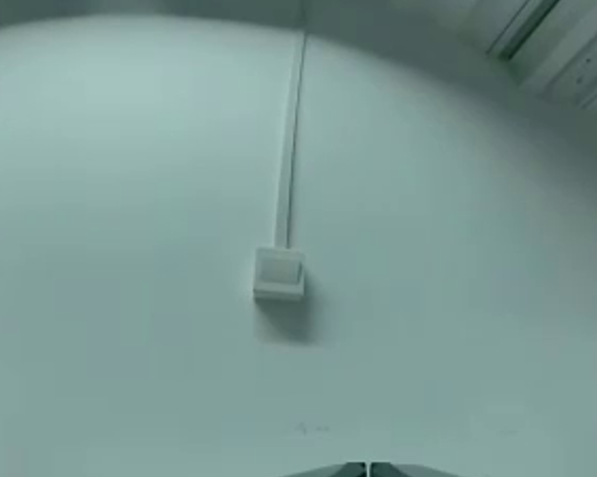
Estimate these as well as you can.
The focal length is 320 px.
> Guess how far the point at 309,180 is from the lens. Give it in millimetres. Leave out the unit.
716
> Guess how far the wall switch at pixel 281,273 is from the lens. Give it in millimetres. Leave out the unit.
557
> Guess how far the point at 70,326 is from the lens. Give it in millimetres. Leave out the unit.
503
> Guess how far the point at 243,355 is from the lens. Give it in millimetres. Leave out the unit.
522
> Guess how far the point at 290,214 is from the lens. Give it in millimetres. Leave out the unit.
667
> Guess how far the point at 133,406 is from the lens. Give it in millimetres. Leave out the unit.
458
